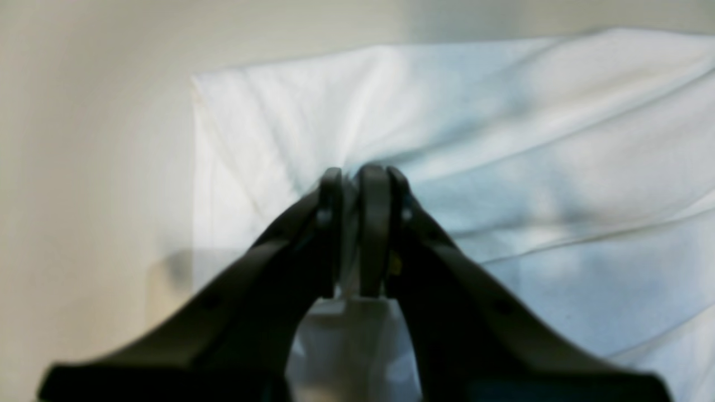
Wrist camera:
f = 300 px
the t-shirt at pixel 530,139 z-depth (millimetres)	137
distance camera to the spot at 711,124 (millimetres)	140
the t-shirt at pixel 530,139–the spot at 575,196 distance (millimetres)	33
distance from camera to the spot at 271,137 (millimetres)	130
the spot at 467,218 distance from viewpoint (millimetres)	136
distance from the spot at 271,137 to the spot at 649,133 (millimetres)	172
